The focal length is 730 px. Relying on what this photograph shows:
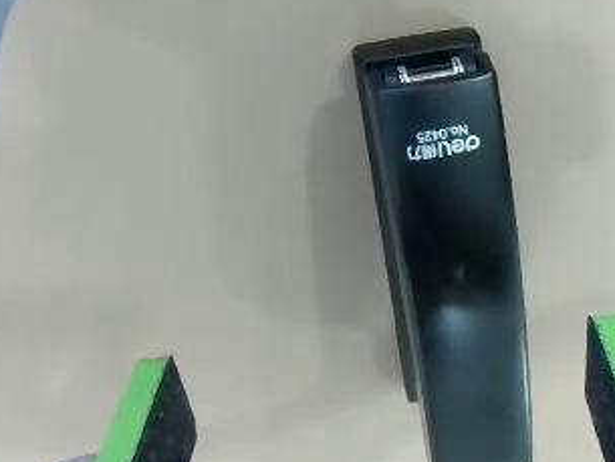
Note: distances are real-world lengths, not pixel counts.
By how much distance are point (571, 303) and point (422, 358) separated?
79 millimetres

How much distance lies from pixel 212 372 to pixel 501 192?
12.2cm

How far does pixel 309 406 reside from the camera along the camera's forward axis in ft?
0.80

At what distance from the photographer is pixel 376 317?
22.6 cm

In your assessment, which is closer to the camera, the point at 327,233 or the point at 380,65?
the point at 380,65

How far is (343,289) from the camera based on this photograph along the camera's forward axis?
0.22m

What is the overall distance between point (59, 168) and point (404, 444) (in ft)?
0.50

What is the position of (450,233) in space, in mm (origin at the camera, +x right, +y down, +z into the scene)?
(31, 1, 158)

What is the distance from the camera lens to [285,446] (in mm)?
255

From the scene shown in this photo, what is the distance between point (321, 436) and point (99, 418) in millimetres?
79

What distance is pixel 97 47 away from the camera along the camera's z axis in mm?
182

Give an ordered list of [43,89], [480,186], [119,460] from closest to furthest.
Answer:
[119,460]
[480,186]
[43,89]

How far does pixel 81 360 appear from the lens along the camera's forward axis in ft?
0.77

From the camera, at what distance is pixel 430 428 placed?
179mm

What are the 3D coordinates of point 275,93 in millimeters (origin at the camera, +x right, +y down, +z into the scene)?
(-9, -36, 189)

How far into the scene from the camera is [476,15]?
0.18 metres

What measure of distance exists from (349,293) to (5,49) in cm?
12.2

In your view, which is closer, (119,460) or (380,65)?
(119,460)

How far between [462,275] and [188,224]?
3.33 inches

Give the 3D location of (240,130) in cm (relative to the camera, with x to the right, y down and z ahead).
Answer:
(-1.8, -2.7, 19.4)

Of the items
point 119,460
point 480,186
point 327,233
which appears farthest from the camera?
point 327,233

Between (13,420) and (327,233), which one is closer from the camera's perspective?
(327,233)

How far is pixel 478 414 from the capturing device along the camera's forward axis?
17.3cm
